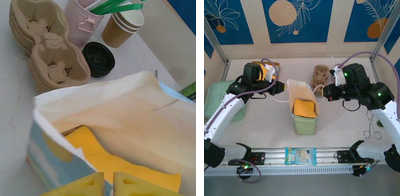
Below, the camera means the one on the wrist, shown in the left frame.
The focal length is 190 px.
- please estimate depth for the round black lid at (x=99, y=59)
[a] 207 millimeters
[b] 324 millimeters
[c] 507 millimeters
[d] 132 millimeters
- [c]
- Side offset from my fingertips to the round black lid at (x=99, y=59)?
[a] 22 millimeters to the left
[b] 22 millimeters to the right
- [a]
